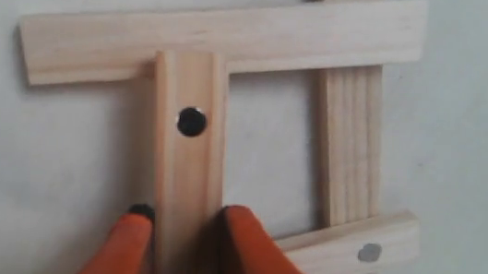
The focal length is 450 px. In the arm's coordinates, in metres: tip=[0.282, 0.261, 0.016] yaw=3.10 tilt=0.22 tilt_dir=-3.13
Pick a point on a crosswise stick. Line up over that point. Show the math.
Crosswise stick: pixel (220, 41)
Going straight down, the gripper lands at: (189, 238)
Error right in the picture ~ 0.012 m
Error up in the picture ~ 0.050 m
Picture right, in the arm's axes = (cos(yaw), sin(yaw)) = (cos(3.10), sin(3.10)) = (-0.999, 0.042)
Picture up, in the arm's axes = (-sin(yaw), cos(yaw)) = (-0.042, -0.999)
Move = error right * picture right + error up * picture up = 0.012 * (-0.999, 0.042) + 0.050 * (-0.042, -0.999) = (-0.014, -0.049) m
Goal = tip + move = (0.282, 0.261) + (-0.014, -0.049) = (0.268, 0.212) m
Distance to move = sqrt((-0.014)**2 + (-0.049)**2) = 0.051 m
Lined up already (within 0.02 m)? 0.051 >= 0.02, so no
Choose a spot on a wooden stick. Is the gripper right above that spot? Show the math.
Wooden stick: pixel (191, 146)
Going straight down, the gripper lands at: (189, 238)
Error right in the picture ~ -0.001 m
Error up in the picture ~ 0.028 m
Picture right, in the arm's axes = (cos(yaw), sin(yaw)) = (cos(3.10), sin(3.10)) = (-0.999, 0.042)
Picture up, in the arm's axes = (-sin(yaw), cos(yaw)) = (-0.042, -0.999)
Move = error right * picture right + error up * picture up = -0.001 * (-0.999, 0.042) + 0.028 * (-0.042, -0.999) = (0.000, -0.028) m
Goal = tip + move = (0.282, 0.261) + (0.000, -0.028) = (0.282, 0.233) m
Distance to move = sqrt(0.000**2 + (-0.028)**2) = 0.028 m
Lined up (within 0.02 m)? 0.028 >= 0.02, so no
